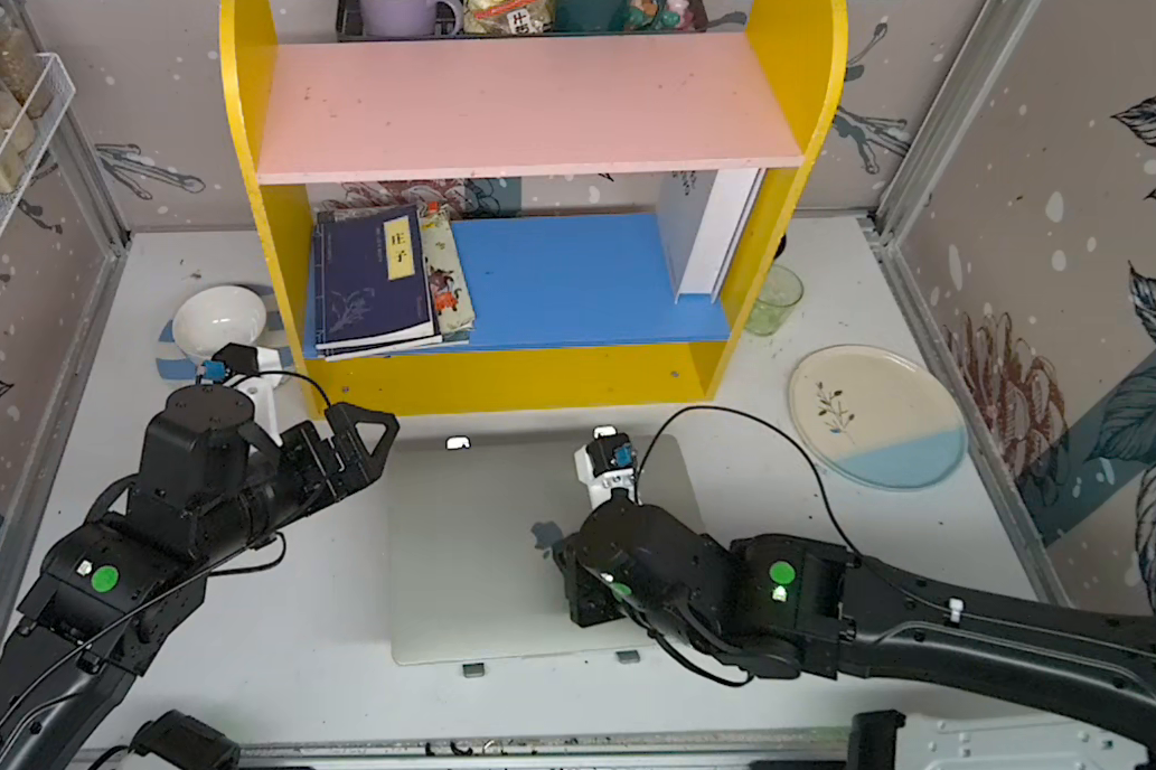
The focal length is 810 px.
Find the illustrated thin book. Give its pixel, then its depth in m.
(452, 302), 0.942 m
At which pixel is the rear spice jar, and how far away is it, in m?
(16, 57), 0.861 m
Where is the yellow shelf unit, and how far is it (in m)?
(505, 190), 1.244 m
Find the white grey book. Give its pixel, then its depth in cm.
(724, 223), 85.8 cm
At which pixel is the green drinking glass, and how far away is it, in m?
(779, 292), 1.105 m
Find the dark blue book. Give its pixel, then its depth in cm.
(370, 292), 92.9 cm
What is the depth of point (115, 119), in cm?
110.3
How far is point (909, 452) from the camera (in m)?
0.98
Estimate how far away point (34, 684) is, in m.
0.44
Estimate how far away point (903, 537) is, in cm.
91.4
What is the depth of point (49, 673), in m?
0.45
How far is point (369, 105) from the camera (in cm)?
77.4
